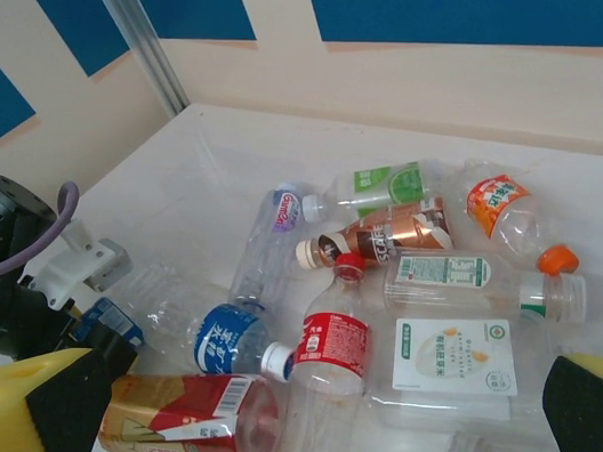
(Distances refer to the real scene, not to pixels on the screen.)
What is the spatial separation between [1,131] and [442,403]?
730 millimetres

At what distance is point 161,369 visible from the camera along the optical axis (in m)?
0.467

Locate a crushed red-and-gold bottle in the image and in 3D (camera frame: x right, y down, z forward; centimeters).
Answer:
(179,422), at (-9.2, 14.9, 34.5)

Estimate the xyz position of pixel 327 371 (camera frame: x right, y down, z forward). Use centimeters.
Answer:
(2.0, 11.3, 35.0)

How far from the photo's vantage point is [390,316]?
1.236 ft

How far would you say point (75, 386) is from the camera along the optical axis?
3.42 inches

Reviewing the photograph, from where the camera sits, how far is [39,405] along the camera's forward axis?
0.077 meters

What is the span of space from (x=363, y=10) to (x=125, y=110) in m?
0.514

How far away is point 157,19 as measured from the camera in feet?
2.580

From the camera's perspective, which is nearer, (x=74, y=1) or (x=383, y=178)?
(x=383, y=178)

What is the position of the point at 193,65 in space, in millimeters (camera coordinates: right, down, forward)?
(-198, -294, 820)

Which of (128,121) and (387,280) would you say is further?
(128,121)

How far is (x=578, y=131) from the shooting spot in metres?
0.494

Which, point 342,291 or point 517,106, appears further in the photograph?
point 517,106

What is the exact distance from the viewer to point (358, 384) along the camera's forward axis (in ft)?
1.144

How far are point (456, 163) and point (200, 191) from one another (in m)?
0.365

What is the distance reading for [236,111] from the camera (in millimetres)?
811

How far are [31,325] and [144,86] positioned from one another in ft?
2.041
